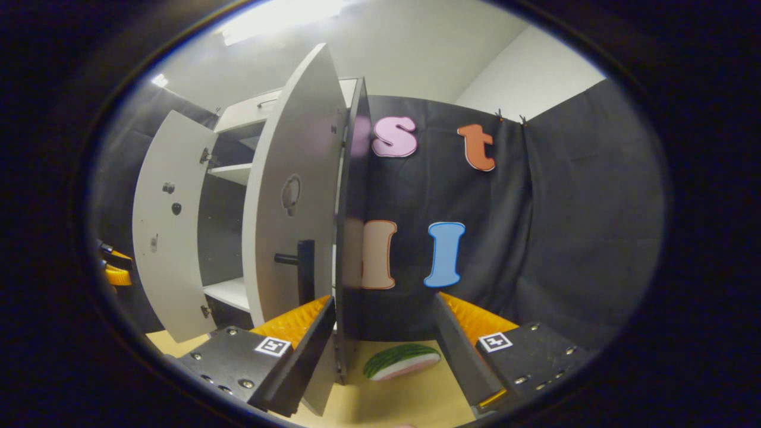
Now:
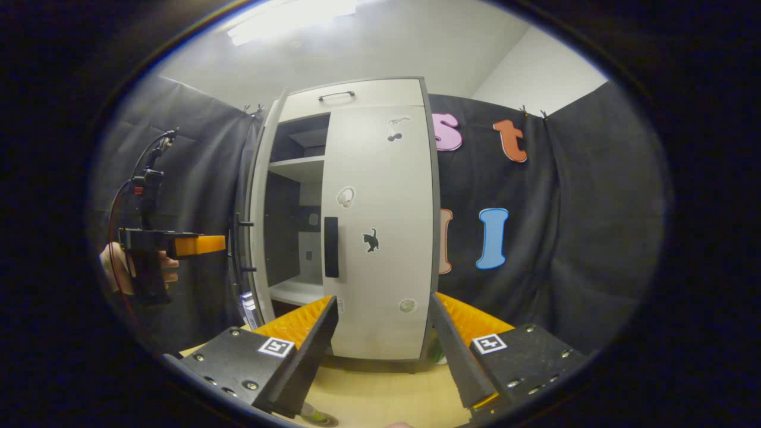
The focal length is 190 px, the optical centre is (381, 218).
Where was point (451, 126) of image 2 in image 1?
[407, 130]
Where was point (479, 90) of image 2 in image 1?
[463, 94]
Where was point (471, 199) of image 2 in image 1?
[421, 211]
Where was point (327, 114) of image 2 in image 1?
[263, 121]
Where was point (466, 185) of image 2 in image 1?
[415, 195]
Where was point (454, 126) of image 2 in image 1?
[410, 130]
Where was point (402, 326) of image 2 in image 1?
hidden
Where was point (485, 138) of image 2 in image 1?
[445, 143]
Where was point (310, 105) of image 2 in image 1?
[249, 112]
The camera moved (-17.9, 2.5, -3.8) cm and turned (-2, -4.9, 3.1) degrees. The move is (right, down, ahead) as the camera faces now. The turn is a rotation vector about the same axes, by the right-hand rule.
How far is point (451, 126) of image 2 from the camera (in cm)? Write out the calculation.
In image 1: (407, 130)
Lens distortion: too large to triangulate
Depth ~ 76.3 cm
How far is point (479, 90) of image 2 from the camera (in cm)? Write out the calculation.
In image 1: (463, 94)
Lens distortion: too large to triangulate
Depth ~ 149.6 cm
